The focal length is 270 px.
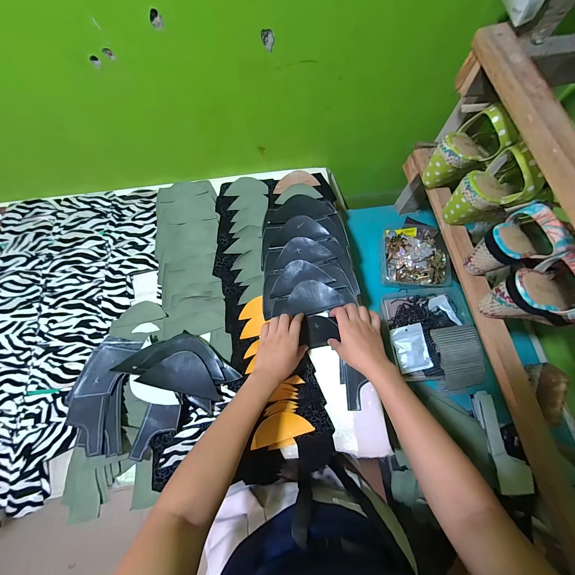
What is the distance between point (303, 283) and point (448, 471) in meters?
0.359

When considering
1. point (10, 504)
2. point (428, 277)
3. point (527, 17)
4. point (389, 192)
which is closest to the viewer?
point (527, 17)

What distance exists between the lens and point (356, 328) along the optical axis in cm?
44.5

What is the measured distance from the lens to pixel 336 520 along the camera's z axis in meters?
0.365

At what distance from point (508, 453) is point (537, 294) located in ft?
1.298

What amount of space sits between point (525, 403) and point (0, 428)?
85.3 cm

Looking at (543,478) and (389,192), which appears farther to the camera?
(389,192)

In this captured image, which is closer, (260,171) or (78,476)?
(78,476)

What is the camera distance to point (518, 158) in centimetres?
36.5

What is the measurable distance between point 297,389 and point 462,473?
264 mm

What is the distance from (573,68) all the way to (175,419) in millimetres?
840

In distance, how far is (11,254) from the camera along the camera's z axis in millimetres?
580

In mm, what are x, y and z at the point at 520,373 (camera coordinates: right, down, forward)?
(348, 129, 401)

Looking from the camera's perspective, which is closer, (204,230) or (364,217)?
(204,230)

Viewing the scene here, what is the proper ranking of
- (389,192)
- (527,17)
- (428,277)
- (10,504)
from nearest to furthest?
(527,17) < (10,504) < (428,277) < (389,192)

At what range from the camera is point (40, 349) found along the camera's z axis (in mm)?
515

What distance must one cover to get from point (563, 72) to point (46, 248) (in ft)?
3.209

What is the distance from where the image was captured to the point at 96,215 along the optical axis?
614 millimetres

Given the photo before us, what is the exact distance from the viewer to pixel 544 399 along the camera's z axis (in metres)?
0.617

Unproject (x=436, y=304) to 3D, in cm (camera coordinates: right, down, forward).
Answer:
(36.2, 4.1, 65.5)

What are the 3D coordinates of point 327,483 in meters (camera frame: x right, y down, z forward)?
(0.080, 0.396, 0.542)

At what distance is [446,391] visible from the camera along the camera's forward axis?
62.9 cm

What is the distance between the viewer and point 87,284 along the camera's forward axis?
55.6 centimetres
